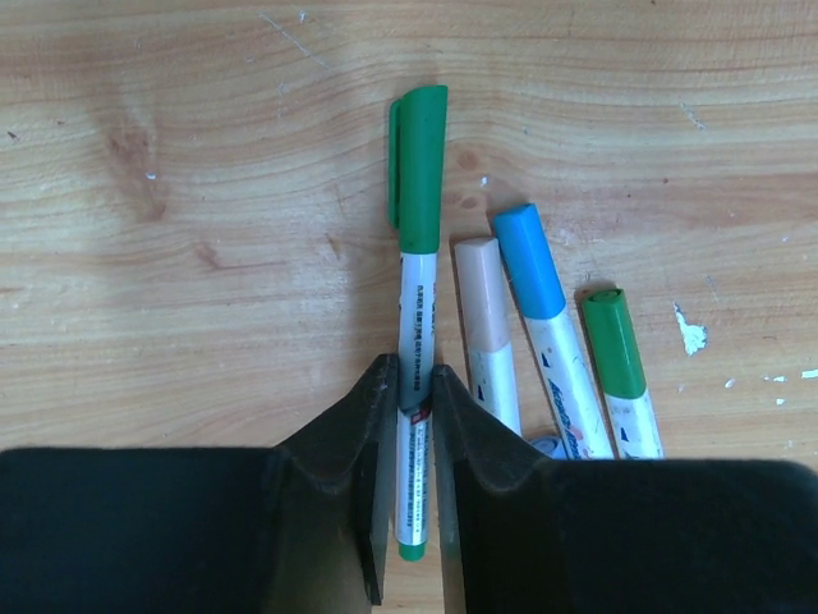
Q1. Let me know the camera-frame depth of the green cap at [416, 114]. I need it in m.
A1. 0.122

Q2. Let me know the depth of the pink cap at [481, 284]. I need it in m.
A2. 0.138

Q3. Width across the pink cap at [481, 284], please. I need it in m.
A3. 0.012

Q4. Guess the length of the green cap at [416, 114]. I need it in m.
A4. 0.040

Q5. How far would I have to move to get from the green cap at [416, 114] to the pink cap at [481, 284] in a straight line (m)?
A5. 0.047

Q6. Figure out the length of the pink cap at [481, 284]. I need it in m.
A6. 0.032

